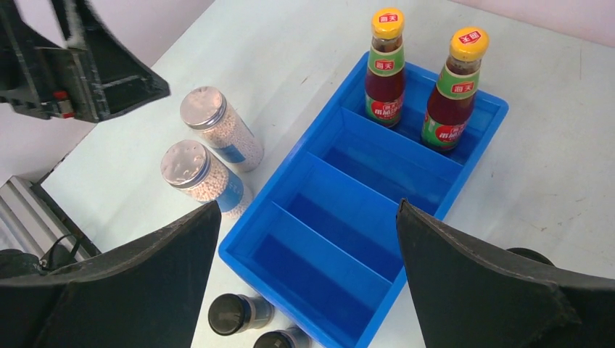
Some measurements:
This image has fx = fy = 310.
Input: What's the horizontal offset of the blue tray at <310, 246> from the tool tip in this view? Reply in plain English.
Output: To line the gripper up with the blue tray at <310, 246>, it needs to move 0.1 inches to the right.
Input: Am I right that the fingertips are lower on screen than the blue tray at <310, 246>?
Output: No.
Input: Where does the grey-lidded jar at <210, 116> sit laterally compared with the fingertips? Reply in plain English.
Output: The arm's lateral step to align the jaws with the grey-lidded jar at <210, 116> is 4.6 inches to the left.
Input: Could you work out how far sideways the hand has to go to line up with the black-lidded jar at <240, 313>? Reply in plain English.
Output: The lateral offset of the black-lidded jar at <240, 313> from the gripper fingertips is 2.8 inches to the left.
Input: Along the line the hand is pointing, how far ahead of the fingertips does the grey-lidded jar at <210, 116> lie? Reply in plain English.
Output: Ignoring sideways offset, the grey-lidded jar at <210, 116> is ahead of the fingertips along the approach axis by 8.2 inches.
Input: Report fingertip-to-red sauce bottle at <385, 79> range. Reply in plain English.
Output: Right now, the red sauce bottle at <385, 79> is 10.6 inches from the gripper tips.
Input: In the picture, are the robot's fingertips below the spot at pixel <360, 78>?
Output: Yes.
